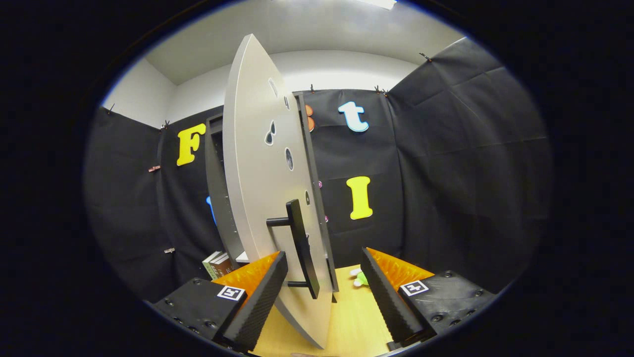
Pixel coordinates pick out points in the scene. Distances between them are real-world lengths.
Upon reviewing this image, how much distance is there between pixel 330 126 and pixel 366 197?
2.039 feet

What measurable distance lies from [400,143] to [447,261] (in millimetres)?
1011

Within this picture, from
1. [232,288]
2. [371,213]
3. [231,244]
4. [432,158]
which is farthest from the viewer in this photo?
[371,213]

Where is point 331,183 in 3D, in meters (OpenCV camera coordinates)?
(0.067, -0.014, 1.065)

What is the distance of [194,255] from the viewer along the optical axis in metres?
0.848

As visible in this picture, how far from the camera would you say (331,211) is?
1065 millimetres

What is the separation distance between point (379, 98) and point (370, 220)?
1.123m

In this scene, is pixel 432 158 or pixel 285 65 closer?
pixel 432 158

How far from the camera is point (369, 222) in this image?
43.18 inches

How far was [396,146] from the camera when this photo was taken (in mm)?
1125

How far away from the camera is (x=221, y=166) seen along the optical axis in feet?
1.892

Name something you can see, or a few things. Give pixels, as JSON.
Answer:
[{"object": "grey cabinet door", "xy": [257, 163]}, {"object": "wooden tabletop", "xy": [354, 322]}]

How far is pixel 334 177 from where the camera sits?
106.7 centimetres

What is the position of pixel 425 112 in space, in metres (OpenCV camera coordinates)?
(0.642, -0.510, 0.753)

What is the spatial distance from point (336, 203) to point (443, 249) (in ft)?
2.641

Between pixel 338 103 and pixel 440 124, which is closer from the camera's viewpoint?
pixel 440 124

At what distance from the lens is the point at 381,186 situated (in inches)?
43.43

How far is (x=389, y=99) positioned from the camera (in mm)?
1080
